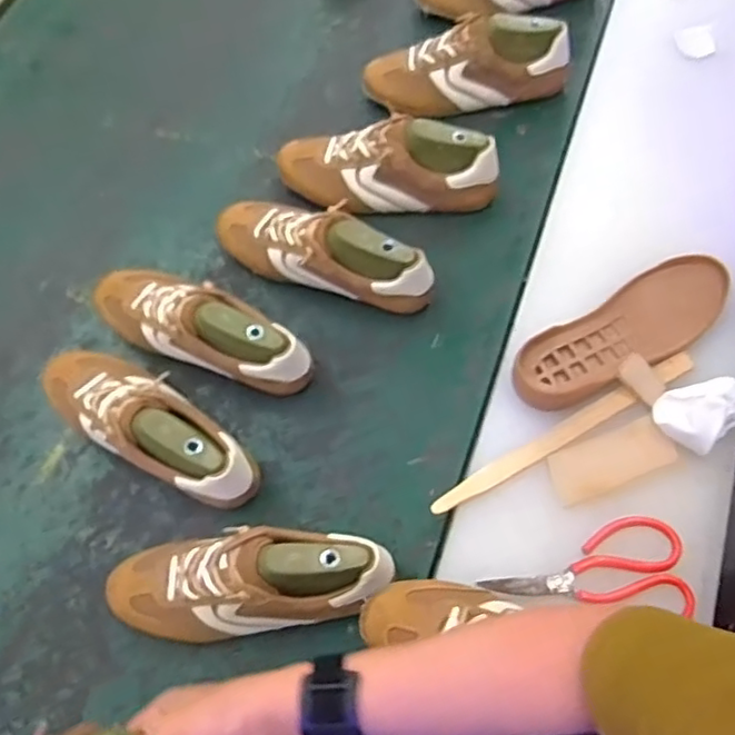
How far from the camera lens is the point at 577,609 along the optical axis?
37.9 centimetres

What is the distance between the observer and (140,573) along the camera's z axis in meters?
0.664

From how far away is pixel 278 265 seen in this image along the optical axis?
2.687ft

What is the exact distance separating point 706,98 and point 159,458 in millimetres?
779

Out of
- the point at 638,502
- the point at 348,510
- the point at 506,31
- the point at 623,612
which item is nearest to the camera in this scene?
the point at 623,612

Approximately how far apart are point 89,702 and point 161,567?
5.62 inches

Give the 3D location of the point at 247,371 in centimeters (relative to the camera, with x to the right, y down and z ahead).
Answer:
(-12.2, 0.7, 74.2)

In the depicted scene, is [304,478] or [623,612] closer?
[623,612]

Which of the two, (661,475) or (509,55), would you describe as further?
(509,55)

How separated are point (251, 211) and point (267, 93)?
25.0cm

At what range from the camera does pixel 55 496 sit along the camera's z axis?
757 millimetres

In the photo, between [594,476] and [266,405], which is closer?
[594,476]

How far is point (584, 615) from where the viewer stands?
377 millimetres

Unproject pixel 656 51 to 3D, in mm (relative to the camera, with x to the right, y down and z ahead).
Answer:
(388, -419, 912)

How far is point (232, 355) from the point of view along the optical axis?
0.738 m

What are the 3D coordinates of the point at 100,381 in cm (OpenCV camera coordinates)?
(-27.0, 1.9, 75.2)

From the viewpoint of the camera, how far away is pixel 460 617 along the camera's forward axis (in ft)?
1.737

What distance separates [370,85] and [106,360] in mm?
496

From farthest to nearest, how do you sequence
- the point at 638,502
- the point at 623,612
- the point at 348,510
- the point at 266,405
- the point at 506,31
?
the point at 506,31, the point at 266,405, the point at 348,510, the point at 638,502, the point at 623,612

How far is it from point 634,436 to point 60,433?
1.993 feet

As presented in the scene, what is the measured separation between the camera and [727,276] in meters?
0.707

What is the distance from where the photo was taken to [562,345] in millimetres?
691

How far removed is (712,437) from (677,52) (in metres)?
0.579
